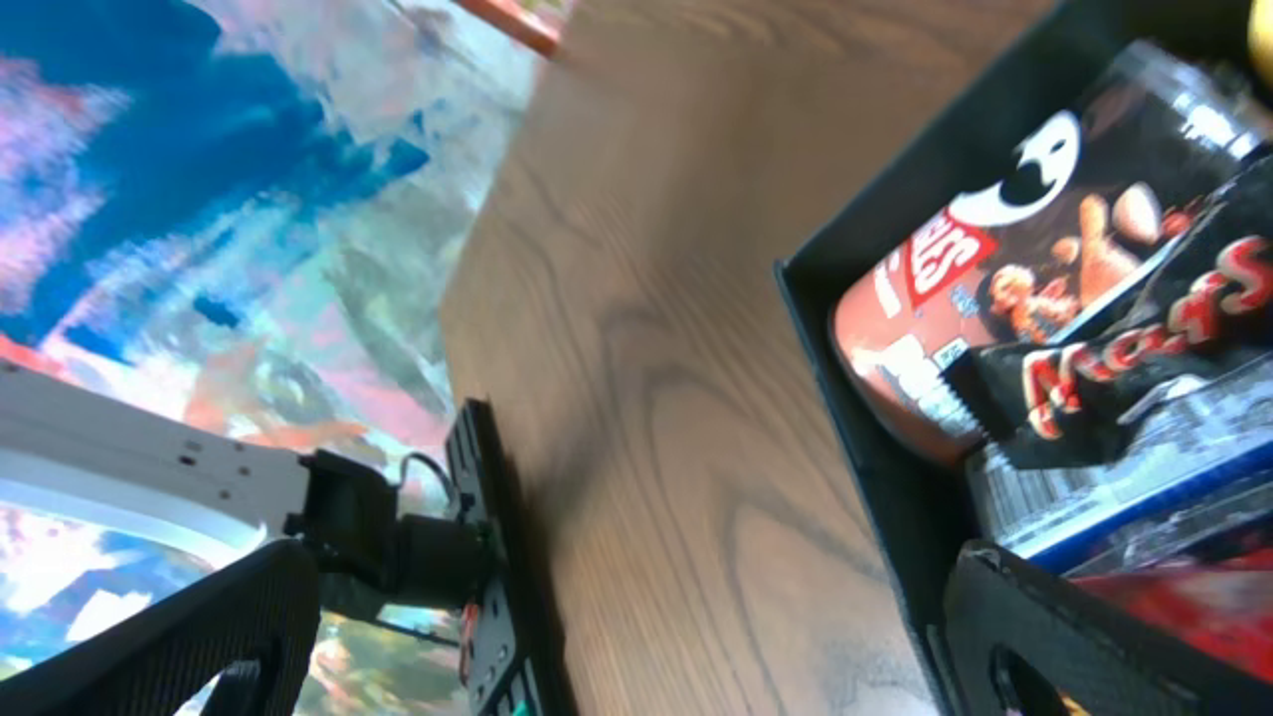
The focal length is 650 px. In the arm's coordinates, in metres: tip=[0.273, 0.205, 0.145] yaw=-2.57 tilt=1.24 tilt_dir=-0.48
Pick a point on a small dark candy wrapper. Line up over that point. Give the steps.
Small dark candy wrapper: at (1059, 398)
Where the gripper would land: (1118, 659)
Gap right in the image: about 0.035 m (measured in the arm's xy plane; from this camera angle, the point appears left of the landing spot)
Gap up in the image: about 0.042 m
Image right, in the arm's axes = (cos(yaw), sin(yaw)) = (cos(-2.57), sin(-2.57)) = (-0.841, -0.541)
Image up, in the arm's axes = (-sin(yaw), cos(yaw)) = (0.541, -0.841)
Move = gap right * image right + gap up * image up = 0.035 * (-0.841, -0.541) + 0.042 * (0.541, -0.841) = (-0.007, -0.054) m
New position = tip + move = (0.273, 0.205) + (-0.007, -0.054) = (0.266, 0.151) m
Distance to move = sqrt((-0.007)^2 + (-0.054)^2) = 0.054 m
Already lined up (within 0.02 m)? 0.054 >= 0.02, so no
